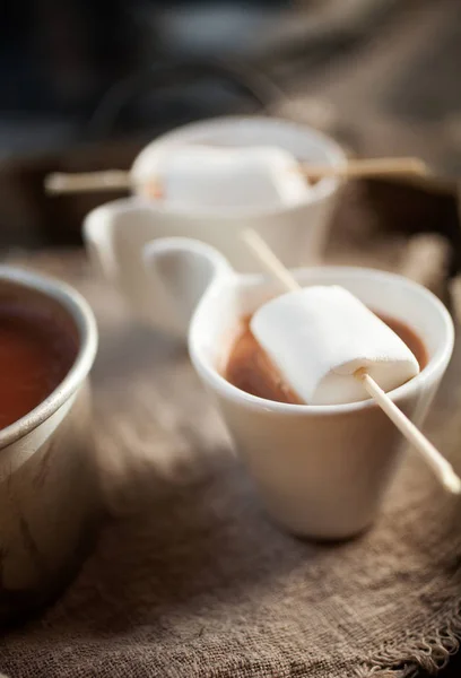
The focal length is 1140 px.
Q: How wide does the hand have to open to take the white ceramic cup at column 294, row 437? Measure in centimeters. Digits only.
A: 6.7
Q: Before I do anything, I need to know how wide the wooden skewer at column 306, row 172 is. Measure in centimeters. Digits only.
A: 0.4
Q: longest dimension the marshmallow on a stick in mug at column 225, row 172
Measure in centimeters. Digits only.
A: 12.9
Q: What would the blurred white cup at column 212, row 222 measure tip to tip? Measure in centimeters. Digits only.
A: 8.9
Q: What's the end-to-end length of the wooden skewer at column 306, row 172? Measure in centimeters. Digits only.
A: 13.2
